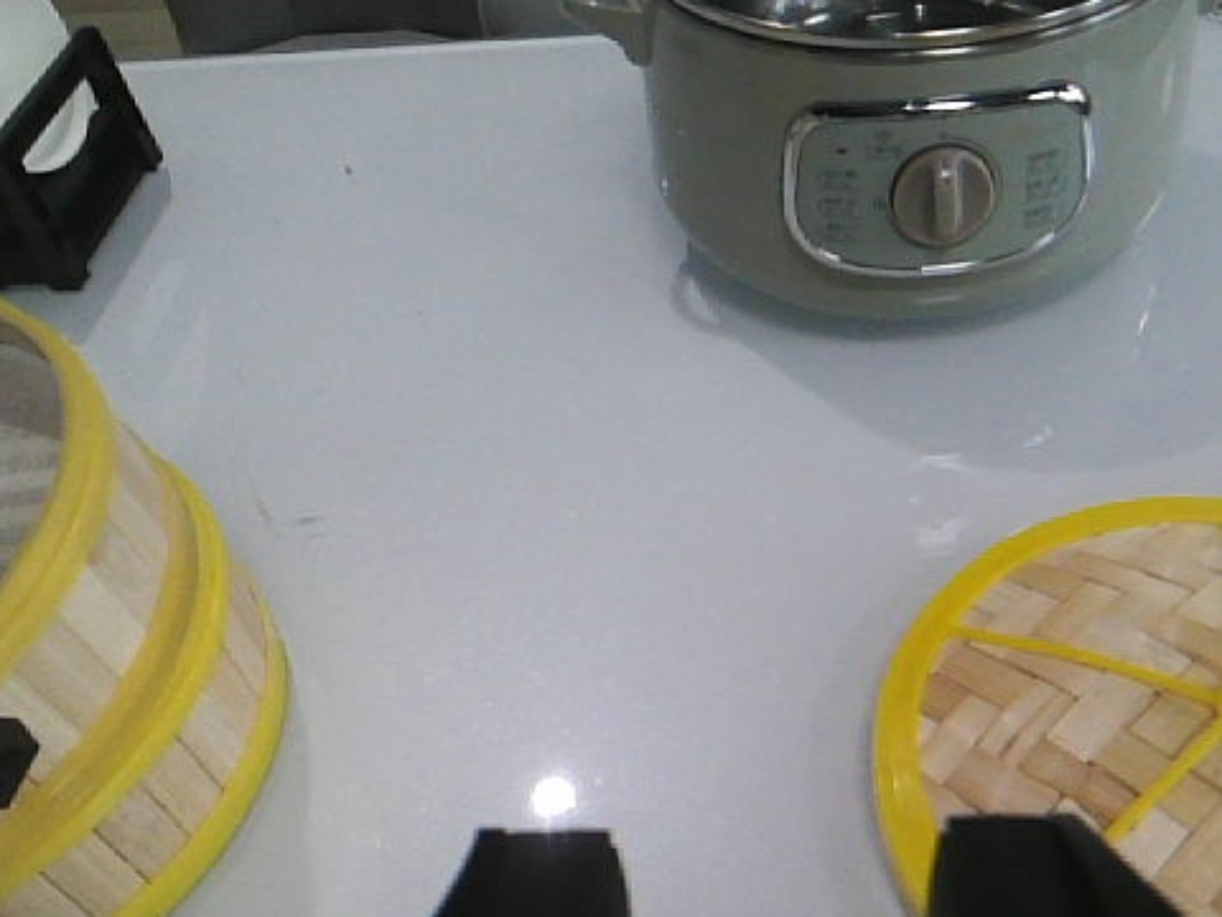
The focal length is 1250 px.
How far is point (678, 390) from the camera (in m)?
0.556
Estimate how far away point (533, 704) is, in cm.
45.5
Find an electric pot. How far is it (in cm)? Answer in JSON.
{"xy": [884, 156], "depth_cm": 47.9}
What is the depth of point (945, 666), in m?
0.427
